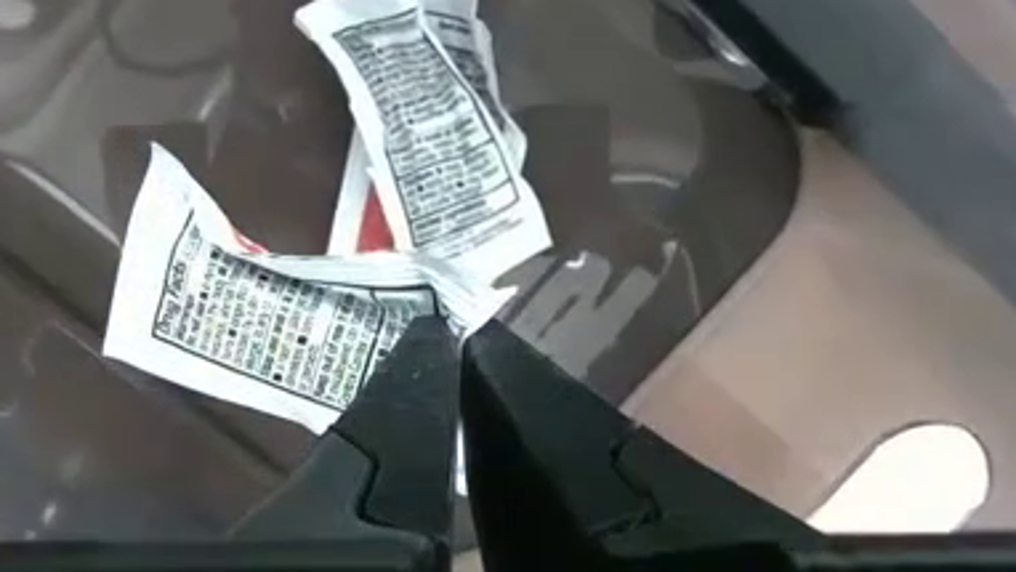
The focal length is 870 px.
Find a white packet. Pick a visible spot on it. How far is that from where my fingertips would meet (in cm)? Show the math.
Where the fingertips would meet: at (477, 364), depth ≈ 10.9 cm
White packet: at (440, 139), depth ≈ 15.7 cm
Forward = object depth - fingertip depth = 15.7 - 10.9 = 4.8 cm
Right of the fingertips ≈ -0.2 cm
Down from the fingertips ≈ -3.2 cm
Distance = √(forward² + right² + down²) = √(4.8² + (-0.2)² + (-3.2)²) = 5.8 cm
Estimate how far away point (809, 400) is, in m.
0.179
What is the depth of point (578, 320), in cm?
17.4
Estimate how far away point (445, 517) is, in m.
0.061
